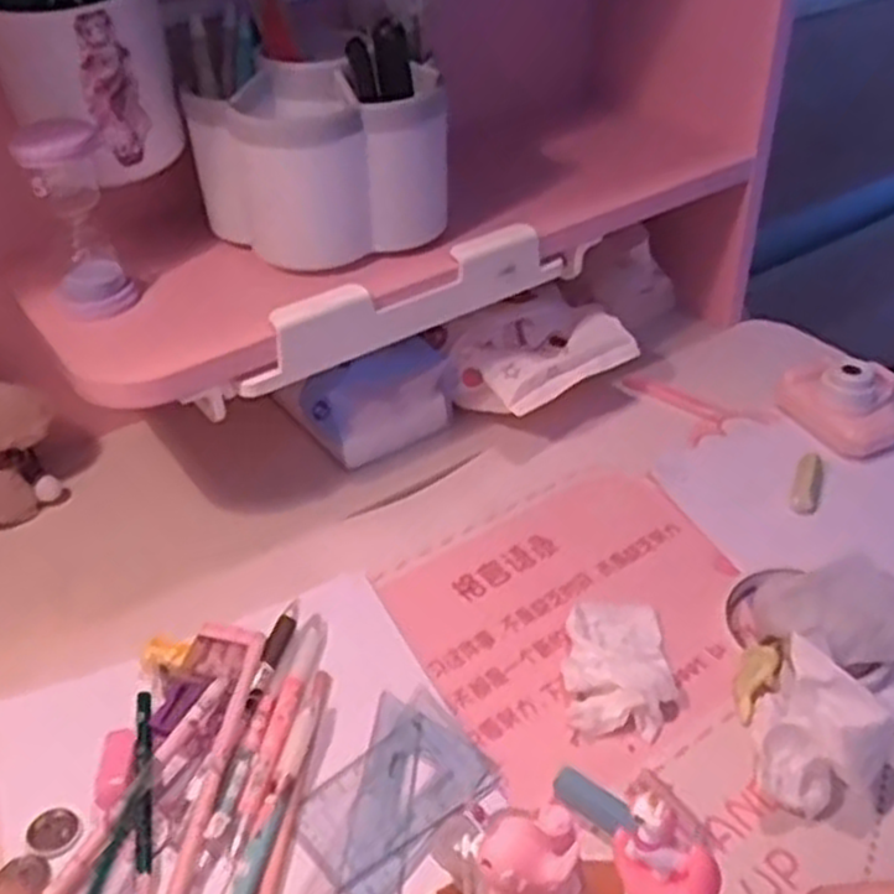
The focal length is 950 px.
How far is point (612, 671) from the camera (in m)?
0.488
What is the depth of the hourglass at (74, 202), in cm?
51.4
